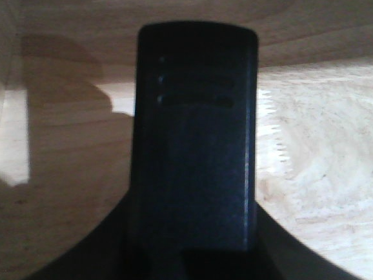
Q1. I'd like to know which is nearer the camera: the surface at (x=334, y=110) or the dark stapler at pixel (x=194, y=133).
A1. dark stapler at pixel (x=194, y=133)

Q2. Please tell me the depth of the surface at (x=279, y=205) as seen from the camera. Measure in centimetres. Leave out the unit.
A2. 15

Q3. Is the surface at (x=82, y=264) at a shallower depth than the surface at (x=65, y=178)?
A3. yes

Q4. In terms of depth, which comes first from the camera: the surface at (x=73, y=199) or the surface at (x=149, y=88)?
A4. surface at (x=149, y=88)

Q5. Find the depth of the surface at (x=66, y=68). Measure in centimetres. Leave out the unit.
A5. 18

